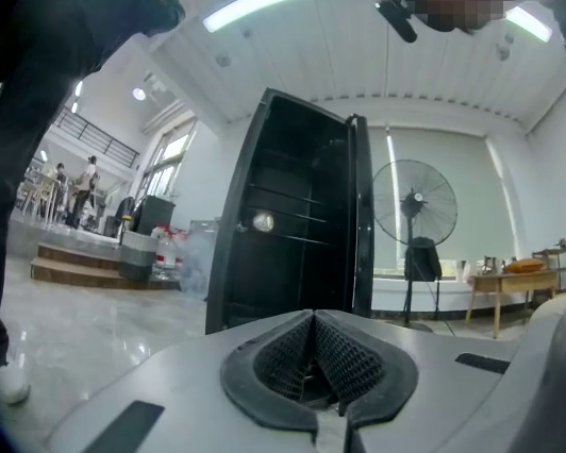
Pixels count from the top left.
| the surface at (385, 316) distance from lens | 1.2 meters. |
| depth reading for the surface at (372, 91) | 1.7 meters. |
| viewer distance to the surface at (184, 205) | 2.9 meters. |
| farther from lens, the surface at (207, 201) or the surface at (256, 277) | The surface at (207, 201). |
